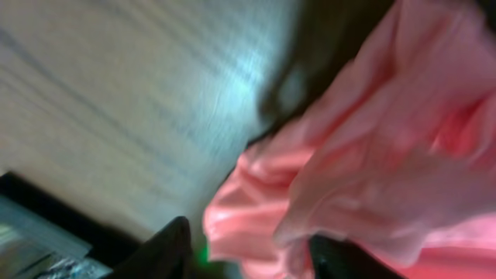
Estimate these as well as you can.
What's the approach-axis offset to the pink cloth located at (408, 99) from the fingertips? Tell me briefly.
1.3 cm along the approach axis.
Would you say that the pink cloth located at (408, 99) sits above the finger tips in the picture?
Yes.
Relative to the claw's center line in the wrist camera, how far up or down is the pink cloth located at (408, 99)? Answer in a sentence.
Shift 4.7 cm up to line up.
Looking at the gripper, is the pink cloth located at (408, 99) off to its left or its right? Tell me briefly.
Hmm, right.
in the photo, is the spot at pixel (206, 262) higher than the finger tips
No.
